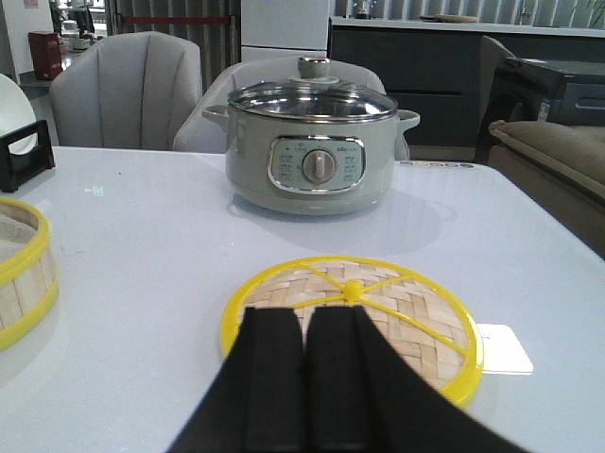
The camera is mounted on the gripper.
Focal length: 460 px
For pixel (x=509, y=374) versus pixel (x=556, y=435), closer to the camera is pixel (x=556, y=435).
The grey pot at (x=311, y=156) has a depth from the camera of 55.9 cm.
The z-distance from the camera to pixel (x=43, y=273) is 41.2 cm.
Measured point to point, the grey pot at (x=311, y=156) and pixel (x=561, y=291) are 30.9 cm apart.
